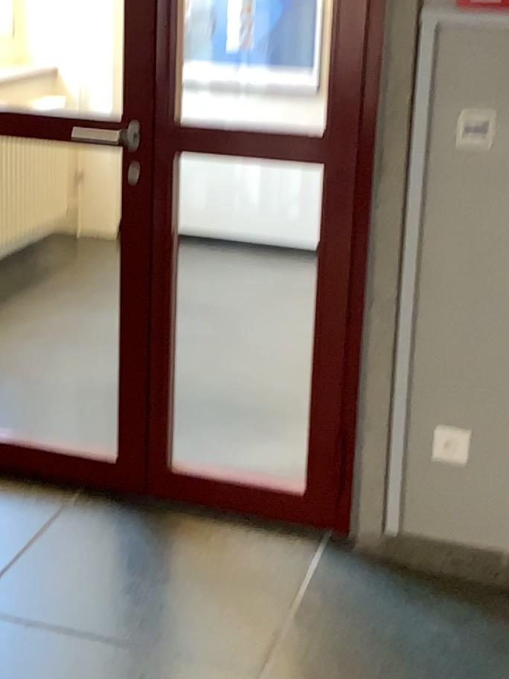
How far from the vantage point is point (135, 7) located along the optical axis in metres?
2.99

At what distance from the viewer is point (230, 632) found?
2840mm

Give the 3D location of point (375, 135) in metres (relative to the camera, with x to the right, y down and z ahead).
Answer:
(0.29, -0.49, 2.87)

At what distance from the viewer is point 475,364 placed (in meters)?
3.01

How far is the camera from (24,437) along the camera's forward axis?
3611mm

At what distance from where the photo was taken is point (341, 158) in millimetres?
2931

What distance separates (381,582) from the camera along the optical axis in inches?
121

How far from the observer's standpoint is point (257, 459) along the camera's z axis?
367 centimetres

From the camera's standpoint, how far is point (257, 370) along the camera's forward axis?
4272mm

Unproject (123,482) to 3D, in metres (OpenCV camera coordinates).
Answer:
(-0.37, 0.40, 3.40)

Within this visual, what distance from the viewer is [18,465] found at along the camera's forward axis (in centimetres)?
351
